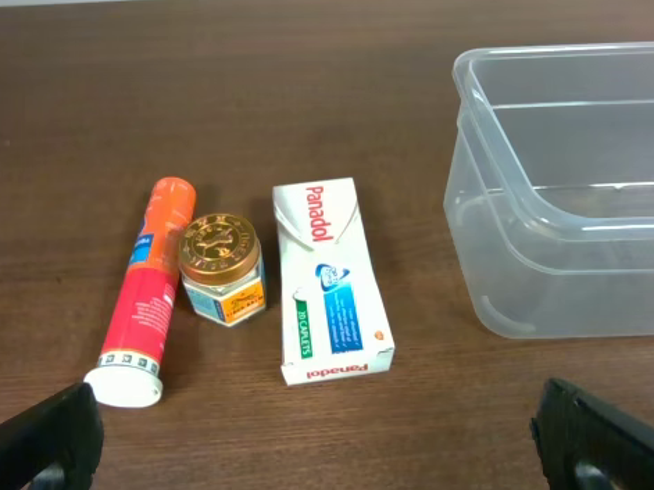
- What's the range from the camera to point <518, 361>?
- about 23.5 cm
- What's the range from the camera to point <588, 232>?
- about 17.1 cm
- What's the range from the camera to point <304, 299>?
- about 22.2 cm
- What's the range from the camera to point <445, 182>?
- about 32.5 cm
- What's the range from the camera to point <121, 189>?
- about 32.2 cm
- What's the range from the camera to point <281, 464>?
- about 20.3 cm
